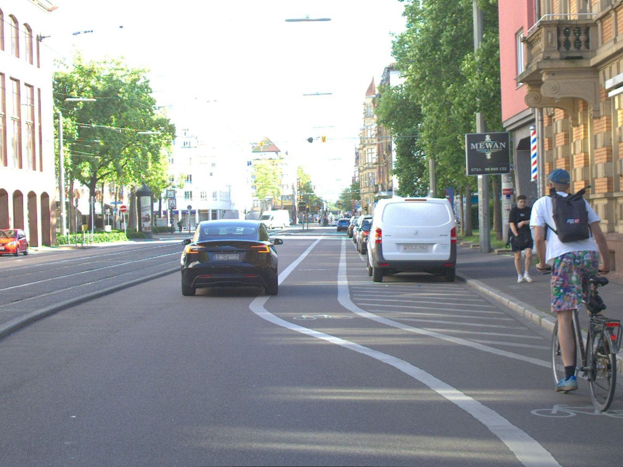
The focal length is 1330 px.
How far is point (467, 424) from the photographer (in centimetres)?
1018

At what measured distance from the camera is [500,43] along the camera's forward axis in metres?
47.3

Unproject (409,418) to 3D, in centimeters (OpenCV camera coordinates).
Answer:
(77, 145, 1052)

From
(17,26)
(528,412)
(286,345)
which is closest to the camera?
(528,412)

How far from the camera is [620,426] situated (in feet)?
33.5

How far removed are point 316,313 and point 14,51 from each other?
6072 cm

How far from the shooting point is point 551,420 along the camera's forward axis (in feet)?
34.6

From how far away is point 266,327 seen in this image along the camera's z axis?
18.9 m

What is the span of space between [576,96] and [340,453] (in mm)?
19565

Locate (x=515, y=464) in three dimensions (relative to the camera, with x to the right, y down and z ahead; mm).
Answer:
(1308, 1473, 8590)

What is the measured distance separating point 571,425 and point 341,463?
2498 mm

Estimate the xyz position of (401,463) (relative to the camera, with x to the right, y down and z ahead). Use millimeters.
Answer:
(575, 1470, 8580)

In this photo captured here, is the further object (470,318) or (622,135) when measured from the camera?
(622,135)

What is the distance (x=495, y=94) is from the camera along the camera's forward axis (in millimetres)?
46518

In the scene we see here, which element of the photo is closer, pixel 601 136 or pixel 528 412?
pixel 528 412

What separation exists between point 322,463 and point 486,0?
134 ft

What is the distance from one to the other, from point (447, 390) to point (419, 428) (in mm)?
2403

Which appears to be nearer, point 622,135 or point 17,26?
point 622,135

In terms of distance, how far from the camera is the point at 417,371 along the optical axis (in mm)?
13687

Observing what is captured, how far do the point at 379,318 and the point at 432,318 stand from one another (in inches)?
31.8

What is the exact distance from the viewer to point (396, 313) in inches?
833

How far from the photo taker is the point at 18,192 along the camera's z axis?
78.1 meters

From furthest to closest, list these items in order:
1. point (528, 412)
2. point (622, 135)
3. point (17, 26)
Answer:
point (17, 26), point (622, 135), point (528, 412)
